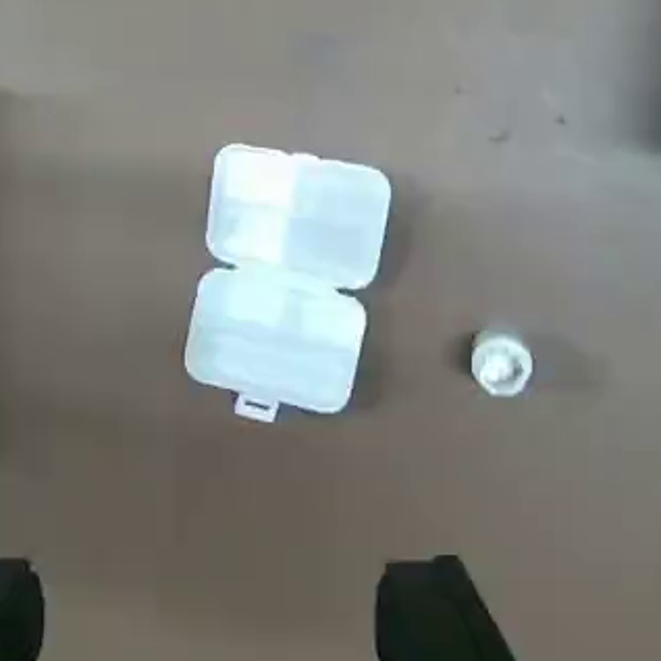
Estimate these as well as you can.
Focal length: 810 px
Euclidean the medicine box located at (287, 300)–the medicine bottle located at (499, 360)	135 millimetres
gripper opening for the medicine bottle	35 millimetres
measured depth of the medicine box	508 millimetres
